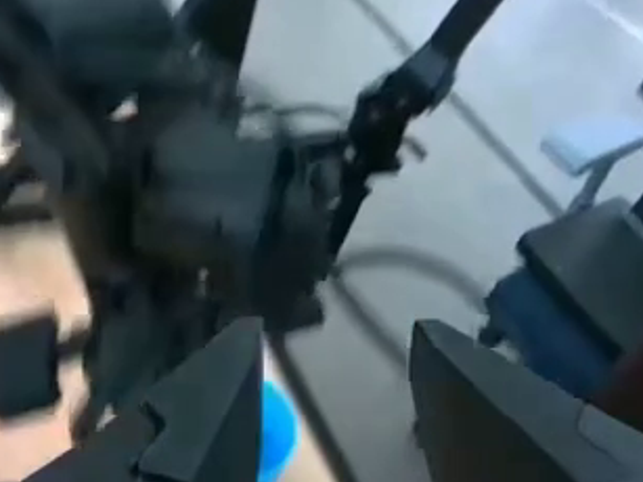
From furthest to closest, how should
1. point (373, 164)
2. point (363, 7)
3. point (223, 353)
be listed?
point (363, 7), point (373, 164), point (223, 353)

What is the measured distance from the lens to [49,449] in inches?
19.99

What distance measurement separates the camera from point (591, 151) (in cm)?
128.0

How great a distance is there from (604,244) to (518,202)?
42.41 inches

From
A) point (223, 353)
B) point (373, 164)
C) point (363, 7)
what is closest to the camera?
point (223, 353)

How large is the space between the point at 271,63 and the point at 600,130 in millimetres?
1520

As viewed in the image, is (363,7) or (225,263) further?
(363,7)

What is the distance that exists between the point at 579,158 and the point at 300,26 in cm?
186.4

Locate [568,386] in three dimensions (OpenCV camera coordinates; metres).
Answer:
(0.444, 0.263, 1.258)

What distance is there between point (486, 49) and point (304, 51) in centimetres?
106.4

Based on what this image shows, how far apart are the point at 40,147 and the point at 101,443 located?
242 mm

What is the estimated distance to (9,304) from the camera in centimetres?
58.2

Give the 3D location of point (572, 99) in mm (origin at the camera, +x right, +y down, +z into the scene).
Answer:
(1167, -661, 3224)

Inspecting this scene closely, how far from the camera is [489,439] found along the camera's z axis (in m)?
0.08

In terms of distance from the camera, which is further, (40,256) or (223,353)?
(40,256)

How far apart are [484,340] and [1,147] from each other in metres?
1.50

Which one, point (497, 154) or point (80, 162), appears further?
point (497, 154)

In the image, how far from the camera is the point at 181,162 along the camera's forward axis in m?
0.27

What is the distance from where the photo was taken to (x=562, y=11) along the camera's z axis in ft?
13.06

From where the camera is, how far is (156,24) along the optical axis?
0.922 feet

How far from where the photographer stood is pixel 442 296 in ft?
6.71

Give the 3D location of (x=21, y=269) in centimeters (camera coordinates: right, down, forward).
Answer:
(-27.8, 2.6, 61.1)

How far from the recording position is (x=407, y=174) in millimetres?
2421
